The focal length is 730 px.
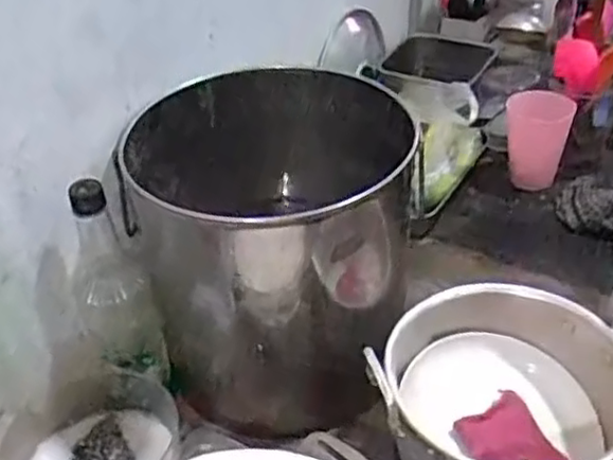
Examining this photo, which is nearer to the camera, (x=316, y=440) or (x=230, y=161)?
(x=316, y=440)

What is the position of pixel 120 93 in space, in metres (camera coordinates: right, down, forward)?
(-0.180, -0.131, 0.700)

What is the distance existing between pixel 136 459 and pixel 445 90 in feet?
2.10

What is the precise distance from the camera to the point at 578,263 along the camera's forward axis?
920 millimetres

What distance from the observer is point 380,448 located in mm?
712

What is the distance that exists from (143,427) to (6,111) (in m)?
0.34

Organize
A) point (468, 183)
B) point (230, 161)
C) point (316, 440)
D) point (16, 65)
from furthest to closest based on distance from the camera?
point (468, 183)
point (230, 161)
point (316, 440)
point (16, 65)

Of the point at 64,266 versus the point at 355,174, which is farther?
the point at 355,174

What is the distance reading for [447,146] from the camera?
39.26 inches

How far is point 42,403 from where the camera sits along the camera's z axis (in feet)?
2.32

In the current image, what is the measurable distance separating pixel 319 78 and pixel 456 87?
349 millimetres

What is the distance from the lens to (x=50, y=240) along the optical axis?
0.66 meters

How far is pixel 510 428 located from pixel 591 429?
0.265ft

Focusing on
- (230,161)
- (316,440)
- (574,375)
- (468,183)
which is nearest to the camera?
(316,440)

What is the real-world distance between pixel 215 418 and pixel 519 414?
0.30 m

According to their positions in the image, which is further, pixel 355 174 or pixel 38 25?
pixel 355 174

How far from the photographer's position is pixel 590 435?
0.70 metres

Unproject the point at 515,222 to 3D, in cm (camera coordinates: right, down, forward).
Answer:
(26.7, -1.0, 94.7)

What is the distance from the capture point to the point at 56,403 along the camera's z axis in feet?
2.36

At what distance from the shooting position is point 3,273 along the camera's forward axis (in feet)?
2.05

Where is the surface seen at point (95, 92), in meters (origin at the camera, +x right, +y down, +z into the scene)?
(-0.195, -0.127, 0.672)

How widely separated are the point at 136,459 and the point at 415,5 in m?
0.80

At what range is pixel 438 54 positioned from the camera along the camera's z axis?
1.18m
